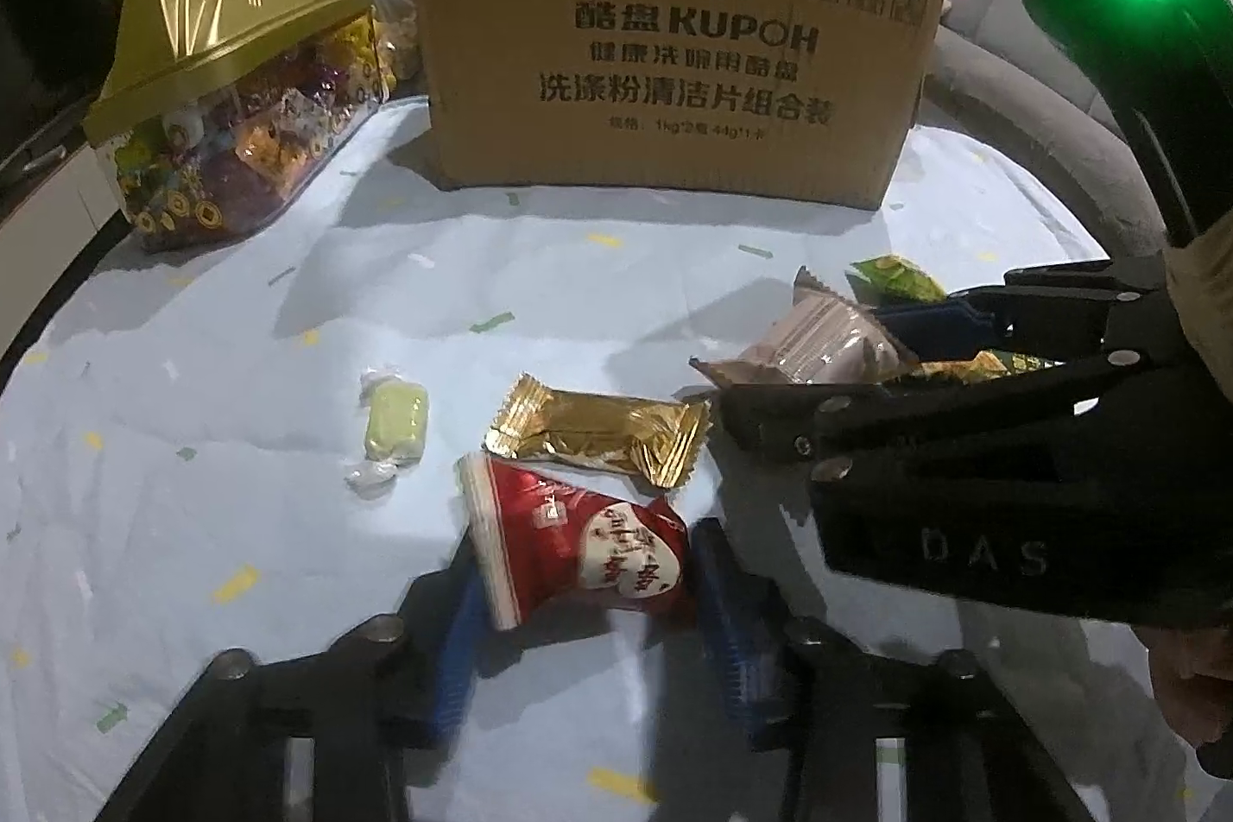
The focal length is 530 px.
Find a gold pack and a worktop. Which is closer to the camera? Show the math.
Gold pack: pixel (600, 426), depth ≈ 14.4 cm
Worktop: pixel (168, 543), depth ≈ 12.0 cm
Compare the depths: 12.0 < 14.4
Closer: worktop
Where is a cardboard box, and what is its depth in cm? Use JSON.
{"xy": [669, 60], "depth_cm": 19.0}
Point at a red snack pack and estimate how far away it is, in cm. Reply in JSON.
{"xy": [578, 552], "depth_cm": 10.0}
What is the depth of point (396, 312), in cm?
18.5
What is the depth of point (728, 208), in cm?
23.5
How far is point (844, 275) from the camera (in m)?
0.206
